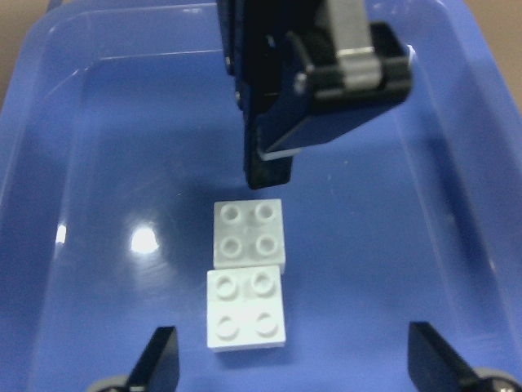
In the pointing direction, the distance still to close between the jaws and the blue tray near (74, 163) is 61 millimeters.
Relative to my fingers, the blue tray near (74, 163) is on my left.
